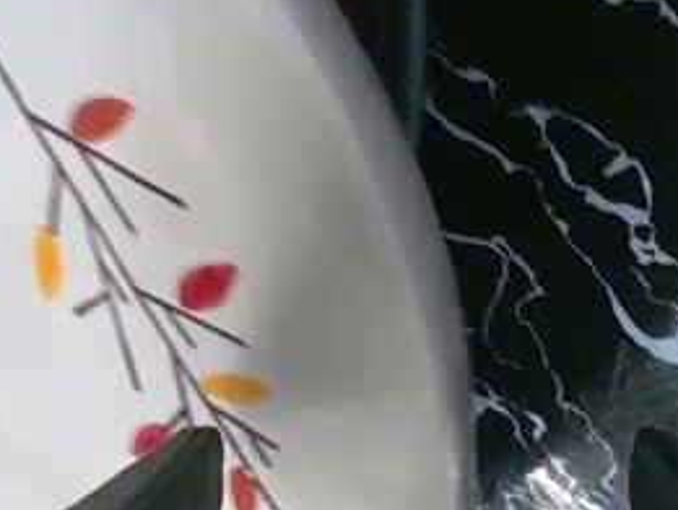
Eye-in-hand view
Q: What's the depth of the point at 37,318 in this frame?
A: 18.6 cm from the camera.
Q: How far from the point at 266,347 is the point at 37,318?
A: Best guess: 5.5 cm.
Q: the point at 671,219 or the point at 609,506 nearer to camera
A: Closer: the point at 671,219
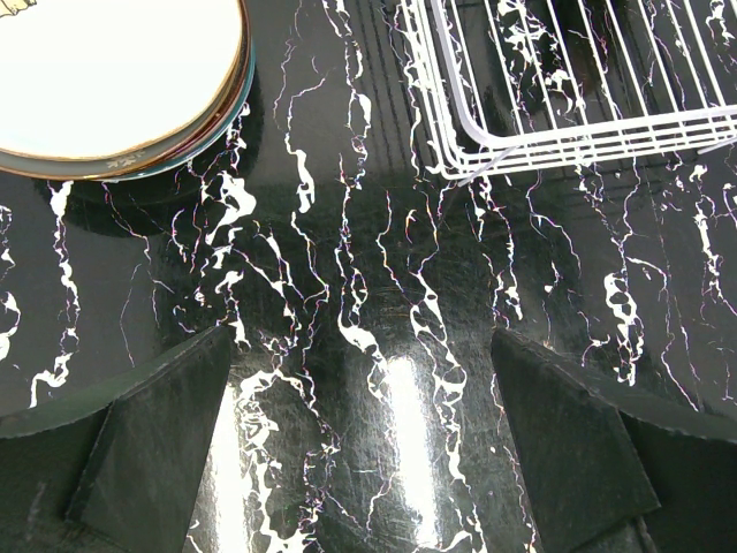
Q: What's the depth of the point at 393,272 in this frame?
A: 34.6 cm from the camera.
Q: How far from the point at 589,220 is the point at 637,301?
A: Best guess: 7.7 cm.
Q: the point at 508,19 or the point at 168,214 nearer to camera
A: Closer: the point at 168,214
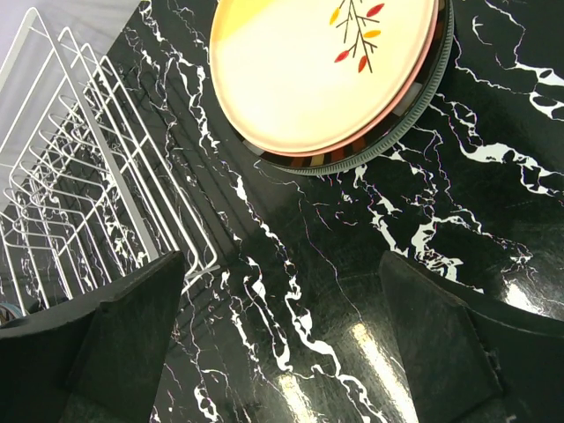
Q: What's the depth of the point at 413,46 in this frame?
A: 24.5 cm from the camera.
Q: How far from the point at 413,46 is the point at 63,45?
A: Best guess: 48.6 cm.
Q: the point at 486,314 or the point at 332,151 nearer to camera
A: Closer: the point at 486,314
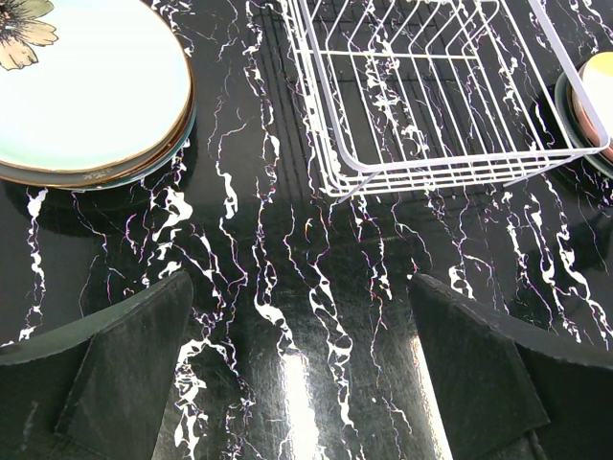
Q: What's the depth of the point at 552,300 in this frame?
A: 44.3 cm from the camera.
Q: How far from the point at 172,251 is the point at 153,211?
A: Best guess: 4.6 cm.
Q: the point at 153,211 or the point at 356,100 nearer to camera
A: Closer: the point at 153,211
